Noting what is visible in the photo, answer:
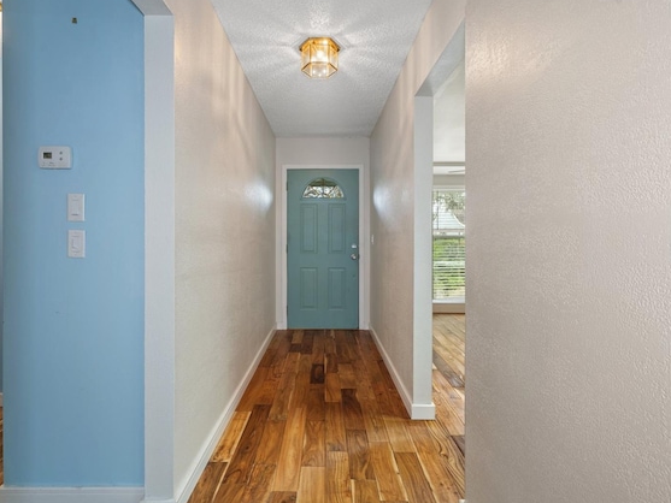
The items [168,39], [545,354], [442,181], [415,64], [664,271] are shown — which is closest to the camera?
[664,271]

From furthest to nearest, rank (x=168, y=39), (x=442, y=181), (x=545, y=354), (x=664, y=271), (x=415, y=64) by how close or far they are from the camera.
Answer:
(x=442, y=181) → (x=415, y=64) → (x=168, y=39) → (x=545, y=354) → (x=664, y=271)

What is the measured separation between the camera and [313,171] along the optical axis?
494 centimetres

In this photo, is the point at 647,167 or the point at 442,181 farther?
the point at 442,181

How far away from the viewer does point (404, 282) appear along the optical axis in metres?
2.80

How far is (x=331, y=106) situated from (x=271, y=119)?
0.75 m

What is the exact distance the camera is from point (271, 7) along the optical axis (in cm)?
213

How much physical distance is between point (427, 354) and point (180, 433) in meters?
1.50

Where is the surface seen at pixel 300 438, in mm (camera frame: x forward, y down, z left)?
(2235, 1040, 195)

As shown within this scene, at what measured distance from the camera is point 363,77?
303 cm

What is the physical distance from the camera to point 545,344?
3.38ft

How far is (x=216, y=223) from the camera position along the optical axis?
7.13 feet

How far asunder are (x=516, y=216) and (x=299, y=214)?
12.8 ft

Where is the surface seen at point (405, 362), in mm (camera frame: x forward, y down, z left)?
(2749, 758, -474)

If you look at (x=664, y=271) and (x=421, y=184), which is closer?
(x=664, y=271)

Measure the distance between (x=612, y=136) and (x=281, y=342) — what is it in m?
3.94

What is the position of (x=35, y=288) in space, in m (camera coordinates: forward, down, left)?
(1.62, 0.15, 1.23)

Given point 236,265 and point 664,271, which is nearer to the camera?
point 664,271

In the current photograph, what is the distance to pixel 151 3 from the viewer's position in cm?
145

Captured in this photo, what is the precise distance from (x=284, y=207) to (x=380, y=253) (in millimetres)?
1510

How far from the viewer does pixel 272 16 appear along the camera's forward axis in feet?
7.25

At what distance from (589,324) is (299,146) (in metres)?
4.41

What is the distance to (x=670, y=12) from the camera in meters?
0.65
